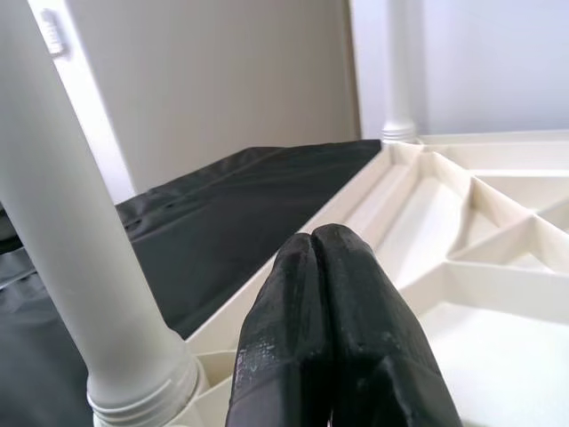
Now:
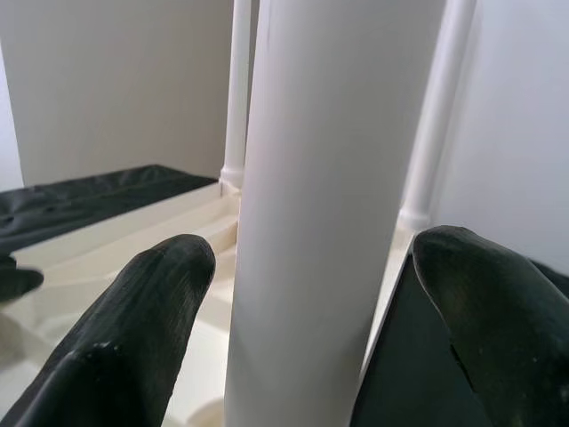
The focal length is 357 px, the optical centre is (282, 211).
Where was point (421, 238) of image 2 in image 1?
on the gripper
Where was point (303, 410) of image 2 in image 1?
out of view
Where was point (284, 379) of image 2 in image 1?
out of view
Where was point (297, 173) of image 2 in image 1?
out of view
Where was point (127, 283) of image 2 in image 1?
on the gripper
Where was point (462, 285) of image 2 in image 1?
on the gripper
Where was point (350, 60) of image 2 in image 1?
out of view
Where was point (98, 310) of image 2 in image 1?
on the gripper
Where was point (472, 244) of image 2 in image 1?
on the gripper
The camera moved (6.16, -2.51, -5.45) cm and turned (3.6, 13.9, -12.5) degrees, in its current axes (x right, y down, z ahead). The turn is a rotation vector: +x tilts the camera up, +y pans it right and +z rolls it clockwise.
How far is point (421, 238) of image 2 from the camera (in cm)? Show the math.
Match in image 1: it moves with the camera, so can't triangulate
Estimated depth ≈ 8.9 cm
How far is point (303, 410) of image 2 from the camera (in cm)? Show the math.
Match in image 1: out of view, so can't triangulate
Estimated depth ≈ 9.1 cm
